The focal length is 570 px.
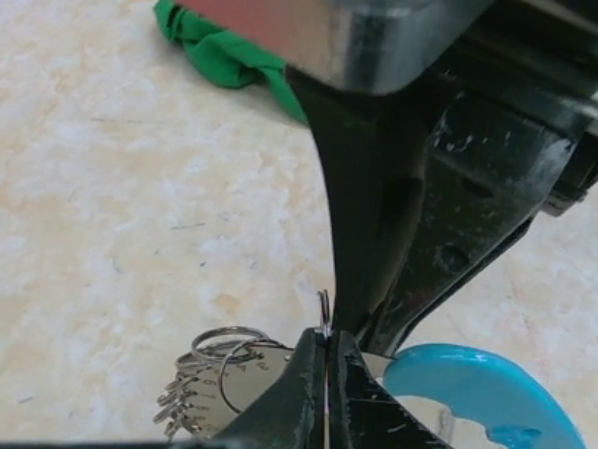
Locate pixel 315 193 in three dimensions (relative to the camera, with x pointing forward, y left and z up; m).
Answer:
(0.427, -0.012, 0.022)

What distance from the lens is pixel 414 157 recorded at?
12.4 cm

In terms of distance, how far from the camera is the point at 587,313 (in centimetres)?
33.9

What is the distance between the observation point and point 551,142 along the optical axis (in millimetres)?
92

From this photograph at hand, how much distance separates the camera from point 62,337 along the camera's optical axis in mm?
352

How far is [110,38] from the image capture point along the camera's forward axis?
60.9 centimetres

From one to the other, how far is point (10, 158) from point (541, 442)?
1.491ft

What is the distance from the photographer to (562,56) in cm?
9.6

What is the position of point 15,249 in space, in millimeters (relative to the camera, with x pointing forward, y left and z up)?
(406, 198, -18)

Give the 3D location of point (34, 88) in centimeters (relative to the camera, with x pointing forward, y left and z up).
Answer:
(55.1, 24.5, 12.5)

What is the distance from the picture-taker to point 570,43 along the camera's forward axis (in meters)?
0.093

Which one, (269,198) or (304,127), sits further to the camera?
(304,127)

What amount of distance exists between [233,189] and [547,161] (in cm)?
35.6

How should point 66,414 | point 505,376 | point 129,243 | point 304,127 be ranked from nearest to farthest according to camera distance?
point 505,376
point 66,414
point 129,243
point 304,127

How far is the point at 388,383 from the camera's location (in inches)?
6.50

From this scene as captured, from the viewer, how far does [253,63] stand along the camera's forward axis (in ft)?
1.596

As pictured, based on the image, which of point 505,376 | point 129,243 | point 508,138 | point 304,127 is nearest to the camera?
point 508,138

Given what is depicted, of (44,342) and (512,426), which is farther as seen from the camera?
(44,342)

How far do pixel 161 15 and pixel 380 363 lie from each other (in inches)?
19.12

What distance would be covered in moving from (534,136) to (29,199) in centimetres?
42.4

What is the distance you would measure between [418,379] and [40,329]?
0.906ft

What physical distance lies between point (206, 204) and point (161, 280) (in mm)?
75
